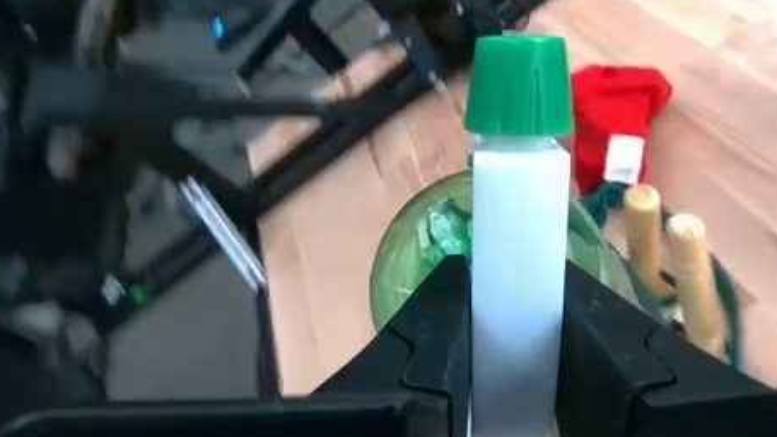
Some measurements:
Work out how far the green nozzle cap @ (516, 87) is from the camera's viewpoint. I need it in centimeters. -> approx. 7.8 centimeters
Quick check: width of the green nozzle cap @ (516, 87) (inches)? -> approx. 0.6 inches
